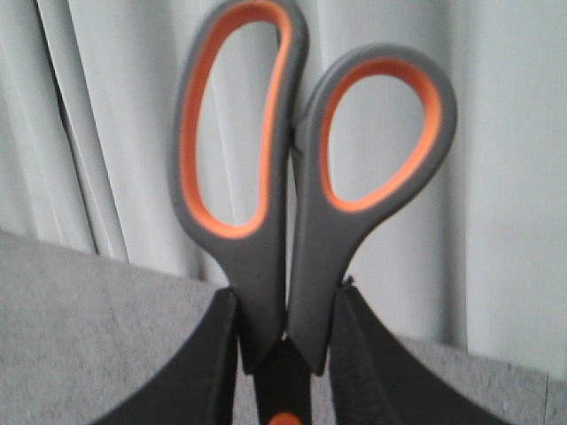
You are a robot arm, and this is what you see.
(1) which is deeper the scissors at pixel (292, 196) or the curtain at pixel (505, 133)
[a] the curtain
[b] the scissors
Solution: a
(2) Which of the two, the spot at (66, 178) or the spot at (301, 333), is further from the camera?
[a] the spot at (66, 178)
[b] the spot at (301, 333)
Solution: a
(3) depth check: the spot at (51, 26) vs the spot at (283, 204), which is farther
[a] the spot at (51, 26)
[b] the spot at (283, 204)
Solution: a
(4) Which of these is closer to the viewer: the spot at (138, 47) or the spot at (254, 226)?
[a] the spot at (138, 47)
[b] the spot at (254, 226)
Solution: b
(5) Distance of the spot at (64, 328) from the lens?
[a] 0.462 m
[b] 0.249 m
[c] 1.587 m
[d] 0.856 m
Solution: a
